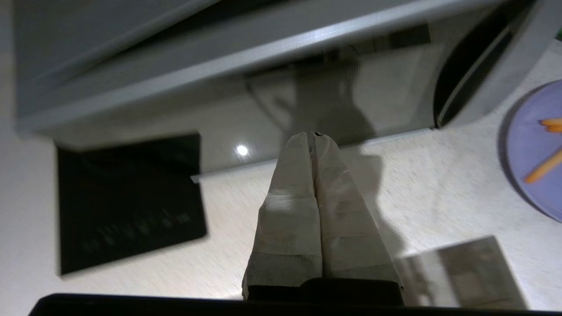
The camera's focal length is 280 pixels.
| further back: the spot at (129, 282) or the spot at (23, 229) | The spot at (23, 229) |
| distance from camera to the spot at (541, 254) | 339 millimetres |
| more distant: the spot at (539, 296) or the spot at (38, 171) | The spot at (38, 171) |
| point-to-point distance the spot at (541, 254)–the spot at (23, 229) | 865 millimetres |
